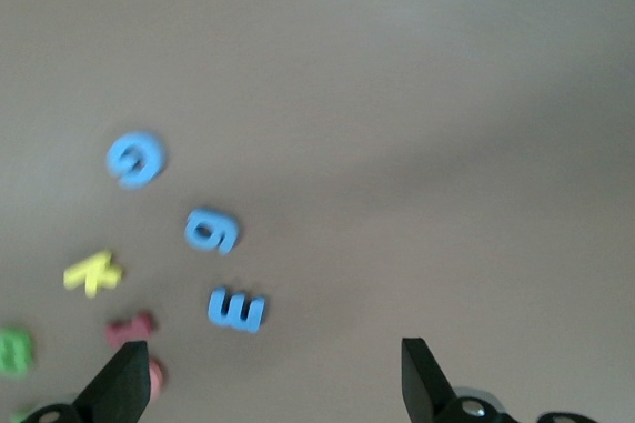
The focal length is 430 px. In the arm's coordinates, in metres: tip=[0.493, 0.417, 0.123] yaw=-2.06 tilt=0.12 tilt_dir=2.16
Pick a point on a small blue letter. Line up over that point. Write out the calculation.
Small blue letter: at (223, 316)
Spot straight below the gripper: (296, 238)
Error right in the image ≈ -0.050 m
Error up in the image ≈ -0.054 m
Image right, in the arm's axes = (cos(yaw), sin(yaw)) = (cos(-2.06), sin(-2.06)) = (-0.470, -0.883)
Image up, in the arm's axes = (-sin(yaw), cos(yaw)) = (0.883, -0.470)
Move = error right * image right + error up * image up = -0.050 * (-0.470, -0.883) + (-0.054) * (0.883, -0.470) = (-0.024, 0.070) m
New position = tip + move = (0.493, 0.417) + (-0.024, 0.070) = (0.469, 0.487) m
Length of the move = sqrt((-0.024)^2 + 0.070^2) = 0.074 m
Lined up already (within 0.02 m)? 0.074 >= 0.02, so no
